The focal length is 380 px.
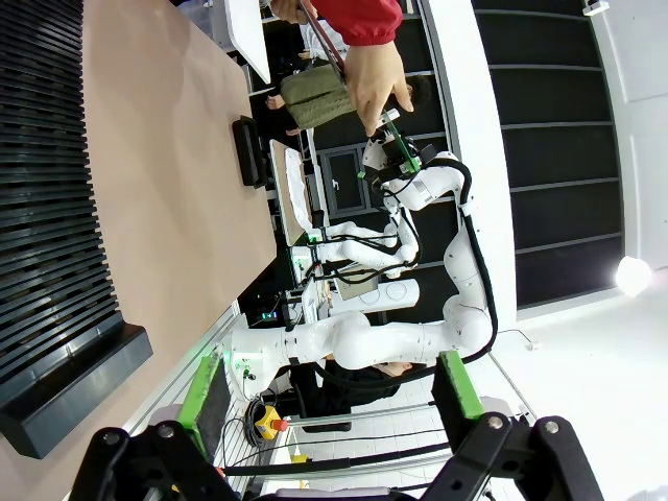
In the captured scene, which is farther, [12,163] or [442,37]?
[442,37]

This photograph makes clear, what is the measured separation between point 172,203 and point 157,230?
0.229 feet

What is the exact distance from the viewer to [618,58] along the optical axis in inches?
151.28

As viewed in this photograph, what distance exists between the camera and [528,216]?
4.90 meters

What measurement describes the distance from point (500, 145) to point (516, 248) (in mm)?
1509

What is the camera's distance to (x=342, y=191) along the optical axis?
4.93m

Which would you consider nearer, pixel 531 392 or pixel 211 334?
pixel 211 334

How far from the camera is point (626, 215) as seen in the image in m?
4.63

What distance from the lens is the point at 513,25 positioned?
4.22 meters

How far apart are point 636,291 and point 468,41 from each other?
3.66 metres

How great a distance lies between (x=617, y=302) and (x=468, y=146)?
3456 mm

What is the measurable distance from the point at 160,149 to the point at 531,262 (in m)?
5.57

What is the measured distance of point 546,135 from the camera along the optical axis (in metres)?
4.60

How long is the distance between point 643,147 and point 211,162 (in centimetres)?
579.5

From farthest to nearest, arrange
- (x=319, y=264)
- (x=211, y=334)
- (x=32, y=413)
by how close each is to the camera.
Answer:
(x=319, y=264) > (x=211, y=334) > (x=32, y=413)

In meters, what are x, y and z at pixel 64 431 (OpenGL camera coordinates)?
(-0.186, -0.121, -0.193)

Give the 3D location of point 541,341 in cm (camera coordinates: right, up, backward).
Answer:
(274.8, -113.2, -440.7)

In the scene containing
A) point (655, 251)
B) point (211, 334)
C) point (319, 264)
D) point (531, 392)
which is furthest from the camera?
point (655, 251)

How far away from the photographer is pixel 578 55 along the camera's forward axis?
4237mm

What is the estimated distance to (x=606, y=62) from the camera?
4.13 m

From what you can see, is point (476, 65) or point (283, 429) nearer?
point (283, 429)

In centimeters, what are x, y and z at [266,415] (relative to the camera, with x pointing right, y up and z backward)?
(-20.2, -48.2, -106.2)

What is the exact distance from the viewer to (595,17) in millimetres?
3952
